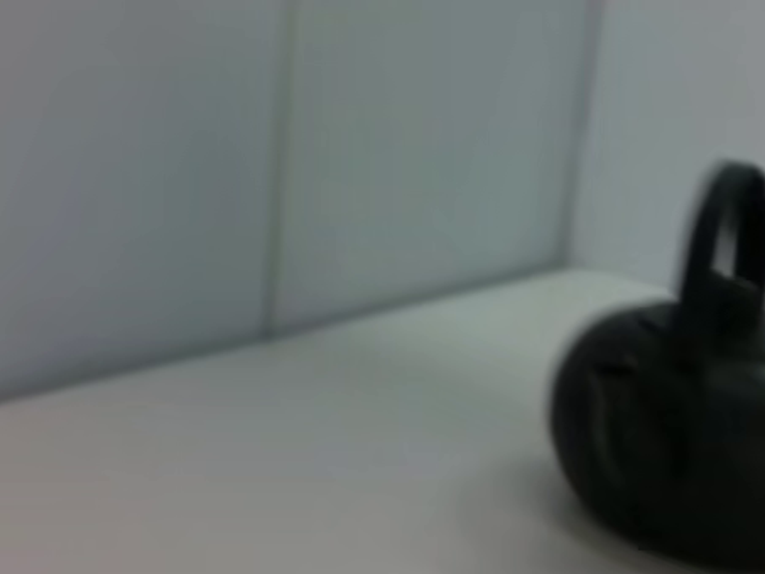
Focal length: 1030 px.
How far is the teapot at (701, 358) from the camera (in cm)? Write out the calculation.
Actual span: about 14.7 cm
Edges: (701, 194), (701, 566)
Apparent span = 566 - 194 = 372 px
Depth = focal length * actual span / apparent span = 1030 * 14.7 / 372 = 40.7 cm
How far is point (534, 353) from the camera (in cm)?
67.7
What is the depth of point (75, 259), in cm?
53.1
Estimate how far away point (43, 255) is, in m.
0.516
